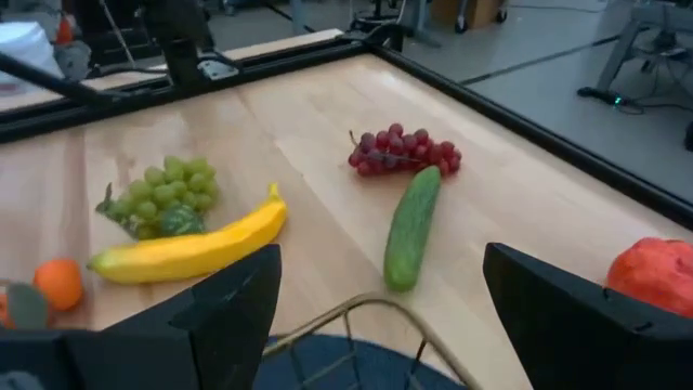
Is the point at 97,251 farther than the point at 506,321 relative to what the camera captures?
Yes

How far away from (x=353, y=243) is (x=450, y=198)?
0.13m

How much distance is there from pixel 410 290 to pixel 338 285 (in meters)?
0.07

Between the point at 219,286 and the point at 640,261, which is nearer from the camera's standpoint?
the point at 219,286

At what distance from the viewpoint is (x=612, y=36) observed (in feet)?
10.42

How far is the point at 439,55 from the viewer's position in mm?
2888

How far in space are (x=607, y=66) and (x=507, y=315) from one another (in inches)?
120.86

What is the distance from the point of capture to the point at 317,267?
33.2cm

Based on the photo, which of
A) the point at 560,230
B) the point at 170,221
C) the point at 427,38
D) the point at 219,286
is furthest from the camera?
the point at 427,38

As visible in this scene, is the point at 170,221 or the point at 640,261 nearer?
the point at 640,261

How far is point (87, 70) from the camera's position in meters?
2.35

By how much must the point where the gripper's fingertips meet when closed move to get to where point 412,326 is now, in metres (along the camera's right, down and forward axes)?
(0.042, 0.088, 0.176)

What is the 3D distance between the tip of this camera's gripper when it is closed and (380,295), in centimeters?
20.6

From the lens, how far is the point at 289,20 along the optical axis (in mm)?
3549

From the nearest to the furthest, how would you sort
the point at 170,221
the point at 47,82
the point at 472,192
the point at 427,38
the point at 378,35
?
the point at 170,221 < the point at 472,192 < the point at 47,82 < the point at 378,35 < the point at 427,38

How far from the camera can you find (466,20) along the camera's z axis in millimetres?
3286

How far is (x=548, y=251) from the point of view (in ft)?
1.11

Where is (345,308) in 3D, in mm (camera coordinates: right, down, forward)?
(-2, 94, 294)

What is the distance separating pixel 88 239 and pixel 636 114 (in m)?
2.79

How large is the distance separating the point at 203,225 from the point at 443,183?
27.3cm

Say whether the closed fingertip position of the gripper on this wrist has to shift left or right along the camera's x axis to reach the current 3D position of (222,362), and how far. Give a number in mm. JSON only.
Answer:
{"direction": "left", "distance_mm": 36}

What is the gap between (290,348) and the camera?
27.0 cm

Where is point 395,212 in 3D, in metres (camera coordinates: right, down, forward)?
(0.046, 0.016, 0.340)

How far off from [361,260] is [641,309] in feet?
0.92

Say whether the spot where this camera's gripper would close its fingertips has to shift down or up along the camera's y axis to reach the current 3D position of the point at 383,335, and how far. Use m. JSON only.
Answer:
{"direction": "down", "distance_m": 0.093}

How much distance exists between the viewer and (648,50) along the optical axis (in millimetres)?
2366

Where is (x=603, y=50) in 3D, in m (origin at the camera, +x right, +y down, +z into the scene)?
(2.172, -1.241, 2.938)
